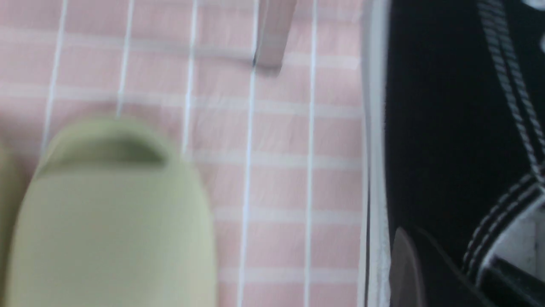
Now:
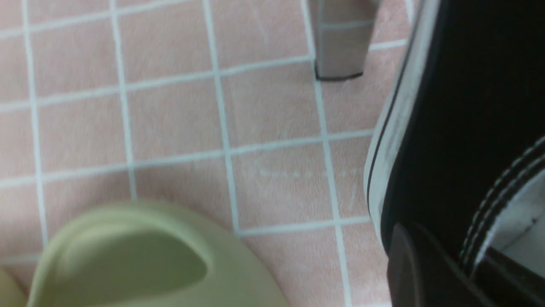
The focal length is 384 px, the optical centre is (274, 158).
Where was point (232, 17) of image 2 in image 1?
[208, 17]
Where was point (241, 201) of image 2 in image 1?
[192, 131]
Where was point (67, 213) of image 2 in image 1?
[68, 117]
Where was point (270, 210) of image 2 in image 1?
[210, 140]
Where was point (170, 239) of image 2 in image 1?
[145, 140]
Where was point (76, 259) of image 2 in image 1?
[76, 142]
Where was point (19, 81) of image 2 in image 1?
[50, 22]
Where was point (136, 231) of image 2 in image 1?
[122, 131]
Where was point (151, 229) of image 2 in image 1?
[134, 131]
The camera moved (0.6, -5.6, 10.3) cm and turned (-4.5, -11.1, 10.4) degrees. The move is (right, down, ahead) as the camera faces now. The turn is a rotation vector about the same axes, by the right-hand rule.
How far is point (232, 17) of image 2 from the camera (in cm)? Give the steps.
Match in image 1: (208, 17)
Lens distortion: small
Corrected for the turn = (208, 17) rotated by (4.5, 11.1, -10.4) degrees = (255, -7)
Disparity in y = -7 - 17 = -24 px
Pixels from centre = -7 - 158 = -165 px
Depth = (focal length × move down - pixels from centre × move ahead) / disparity = (384 × (-5.6) - (-165) × 10.3) / (-24) = (-2150.4 - (-1699.5)) / (-24) = -450.9 / (-24) = 18.8 cm
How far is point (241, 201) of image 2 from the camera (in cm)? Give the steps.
Match in image 1: (192, 131)
Lens distortion: small
Corrected for the turn = (192, 131) rotated by (4.5, 11.1, -10.4) degrees = (261, 110)
Disparity in y = 110 - 201 = -91 px
Pixels from centre = 110 - 158 = -48 px
Depth = (focal length × move down - pixels from centre × move ahead) / disparity = (384 × (-5.6) - (-48) × 10.3) / (-91) = (-2150.4 - (-494.4)) / (-91) = -1656 / (-91) = 18.2 cm
